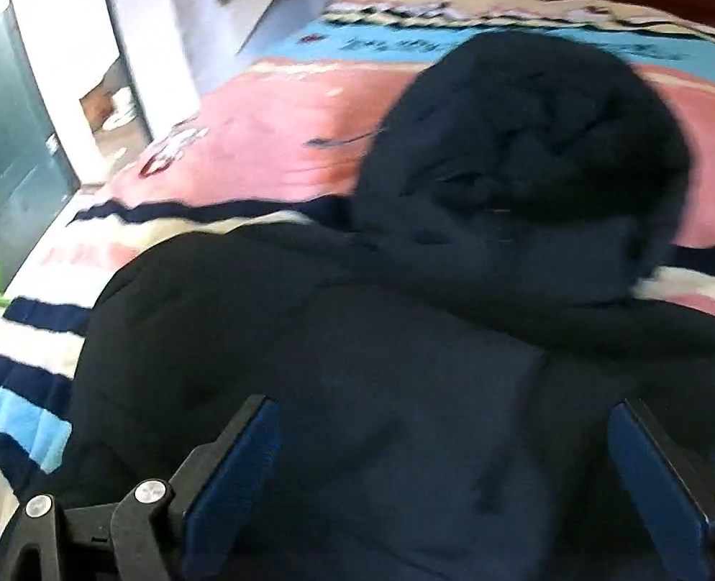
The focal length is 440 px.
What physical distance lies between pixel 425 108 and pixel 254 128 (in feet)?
1.197

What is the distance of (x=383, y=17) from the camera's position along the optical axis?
1.051 m

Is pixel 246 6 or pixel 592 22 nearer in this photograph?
pixel 592 22

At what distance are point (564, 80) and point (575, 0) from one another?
104.5cm

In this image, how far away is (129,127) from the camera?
230.1cm

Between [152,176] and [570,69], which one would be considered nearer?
[570,69]

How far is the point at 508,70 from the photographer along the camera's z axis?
1.245 ft

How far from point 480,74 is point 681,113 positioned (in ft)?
1.477

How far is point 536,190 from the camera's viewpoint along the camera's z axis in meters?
0.406

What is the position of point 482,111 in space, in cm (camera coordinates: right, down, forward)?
(12.0, -18.1, 40.7)

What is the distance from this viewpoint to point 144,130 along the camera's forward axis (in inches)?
53.06

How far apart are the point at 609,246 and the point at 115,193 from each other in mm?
632

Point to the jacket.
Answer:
[435,334]

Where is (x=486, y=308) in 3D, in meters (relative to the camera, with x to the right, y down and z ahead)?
(0.090, 0.013, 0.301)

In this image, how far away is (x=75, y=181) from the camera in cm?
181.6

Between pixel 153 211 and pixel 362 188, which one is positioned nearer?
pixel 362 188

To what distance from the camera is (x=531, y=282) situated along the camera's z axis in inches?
11.86

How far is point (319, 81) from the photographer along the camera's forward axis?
769 mm
